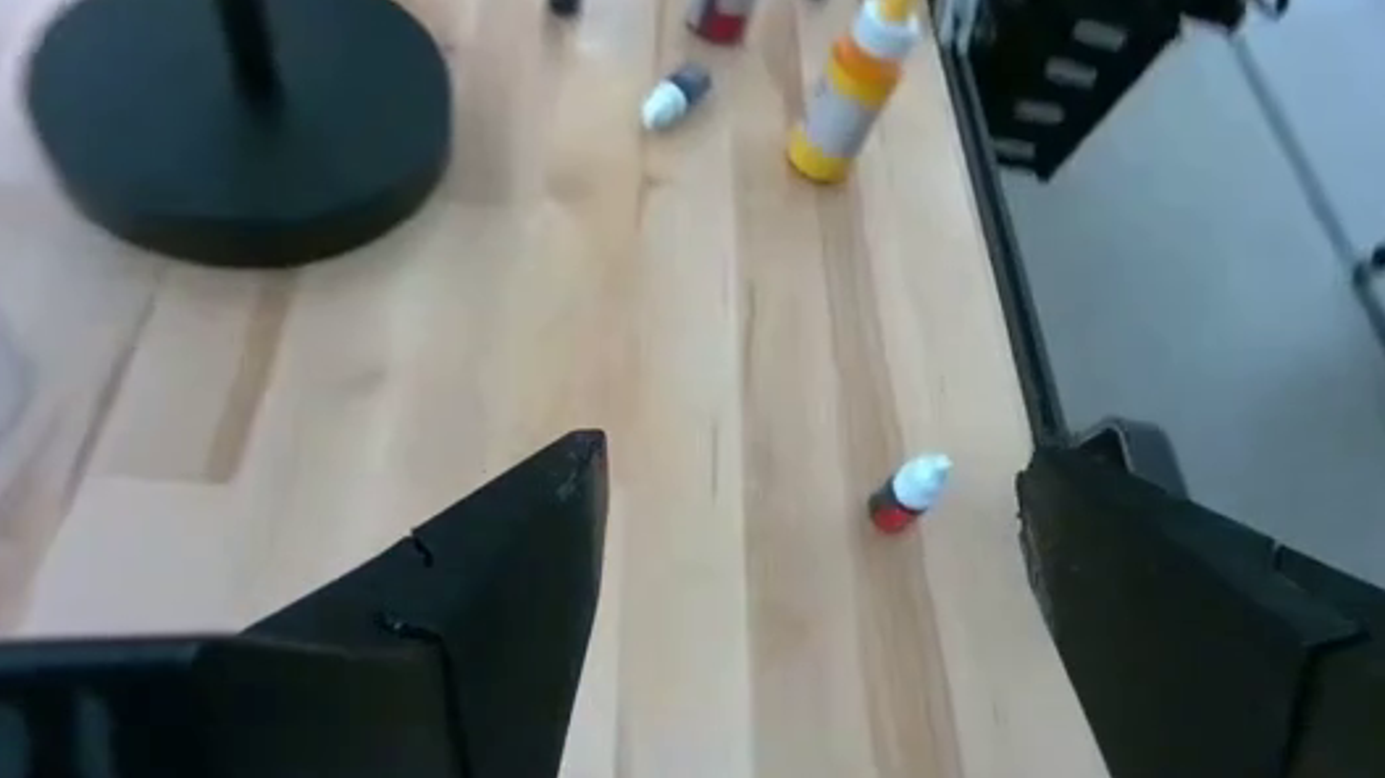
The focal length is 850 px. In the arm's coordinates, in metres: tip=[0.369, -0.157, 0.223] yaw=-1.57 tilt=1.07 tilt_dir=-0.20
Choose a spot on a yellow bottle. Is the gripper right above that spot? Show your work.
Yellow bottle: at (847, 82)
Going straight down, the gripper lands: below the image
Offset right in the image ~ 0.080 m
Offset up in the image ~ 0.281 m
Image right, in the arm's axes = (cos(yaw), sin(yaw)) = (cos(-1.57), sin(-1.57)) = (0.001, -1.000)
Image up, in the arm's axes = (-sin(yaw), cos(yaw)) = (1.000, 0.001)
Move = offset right * image right + offset up * image up = 0.080 * (0.001, -1.000) + 0.281 * (1.000, 0.001) = (0.281, -0.080) m
New position = tip + move = (0.369, -0.157) + (0.281, -0.080) = (0.650, -0.237) m
Distance to move = sqrt(0.281**2 + (-0.080)**2) = 0.292 m
Lined up (within 0.02 m)? 0.292 >= 0.02, so no
